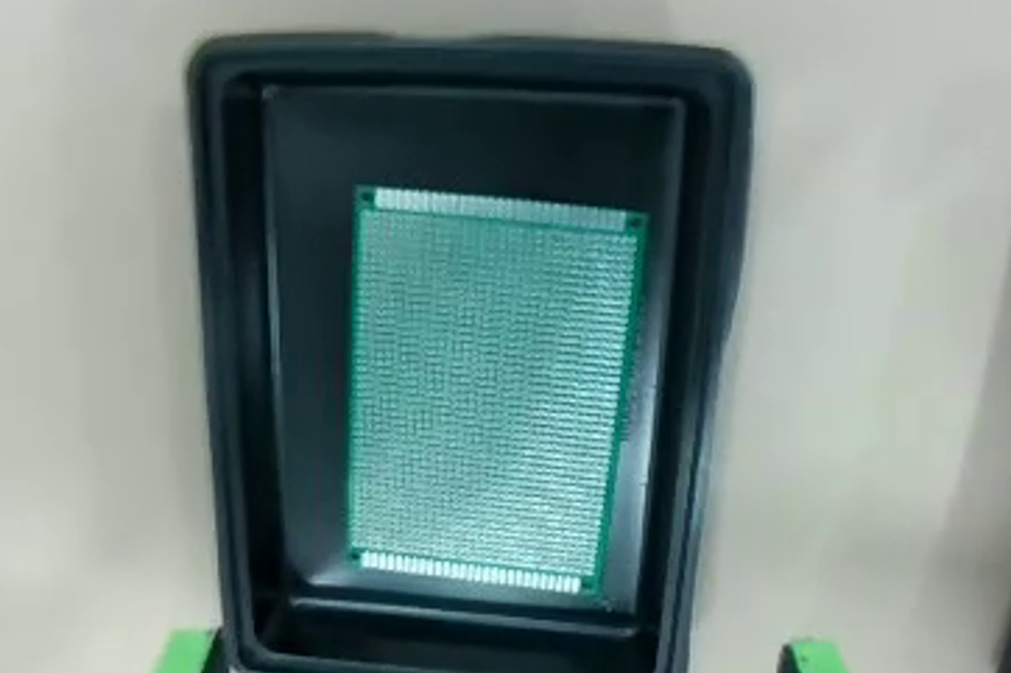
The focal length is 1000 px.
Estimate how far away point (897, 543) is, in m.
0.292
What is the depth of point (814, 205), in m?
0.261
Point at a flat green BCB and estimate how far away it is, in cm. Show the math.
Position in the image: (501, 389)
Edge pixels: (351, 383), (627, 402)
Apparent size = √((627 − 351)² + (402 − 383)²) = 277 px
Physical size ≈ 8.0 cm
Depth = focal length × physical size ÷ apparent size = 1000 × 8.0 ÷ 277 = 28.9 cm
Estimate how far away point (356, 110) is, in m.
0.264
